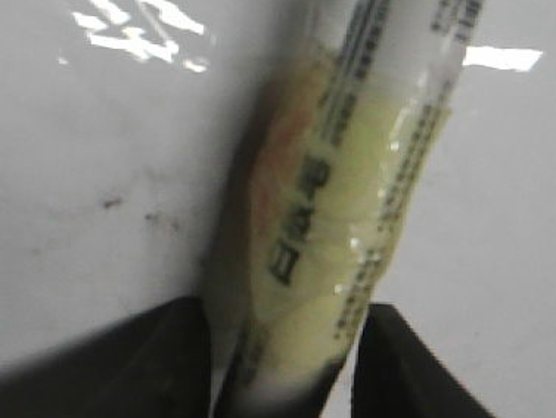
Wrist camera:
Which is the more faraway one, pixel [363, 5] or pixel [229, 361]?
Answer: pixel [229, 361]
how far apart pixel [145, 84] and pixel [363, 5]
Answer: 2.9 cm
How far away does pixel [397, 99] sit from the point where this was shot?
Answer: 8.5 cm
